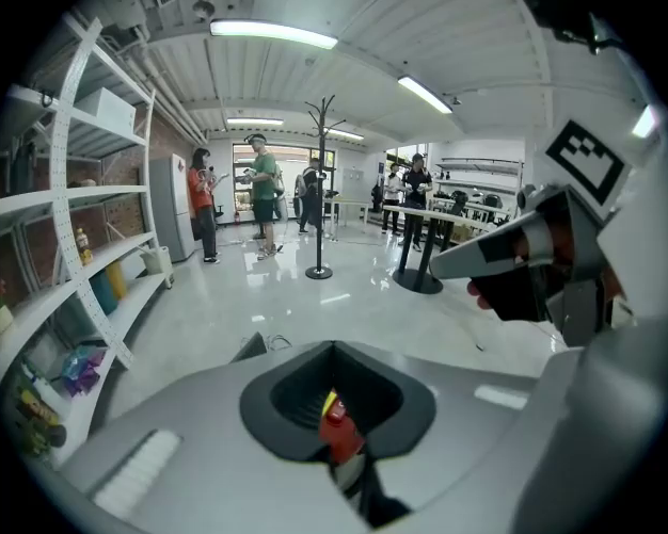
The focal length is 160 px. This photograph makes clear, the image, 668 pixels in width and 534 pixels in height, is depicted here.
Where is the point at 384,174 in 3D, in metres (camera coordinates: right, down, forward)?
(1.711, -3.174, 4.936)

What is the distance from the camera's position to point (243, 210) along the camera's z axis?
170.87 inches

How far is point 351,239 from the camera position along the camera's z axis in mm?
2926

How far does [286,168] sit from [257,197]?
10.383 feet

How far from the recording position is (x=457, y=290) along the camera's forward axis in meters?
1.347

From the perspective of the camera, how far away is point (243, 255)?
202.6cm

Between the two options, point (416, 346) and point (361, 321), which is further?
point (361, 321)

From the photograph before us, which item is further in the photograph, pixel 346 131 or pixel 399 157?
pixel 399 157

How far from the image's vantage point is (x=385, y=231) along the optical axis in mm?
3646

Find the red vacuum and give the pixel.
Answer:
(336, 429)

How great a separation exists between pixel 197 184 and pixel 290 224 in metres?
2.803

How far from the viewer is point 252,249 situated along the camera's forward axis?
2.230m

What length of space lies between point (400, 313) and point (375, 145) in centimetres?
545.6

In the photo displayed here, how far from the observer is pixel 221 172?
3.468 meters

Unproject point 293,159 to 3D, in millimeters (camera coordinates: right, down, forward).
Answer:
(-1176, -3158, 4171)

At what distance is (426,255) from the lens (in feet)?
3.896

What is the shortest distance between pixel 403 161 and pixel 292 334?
20.055 feet

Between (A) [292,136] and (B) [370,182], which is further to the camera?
(B) [370,182]
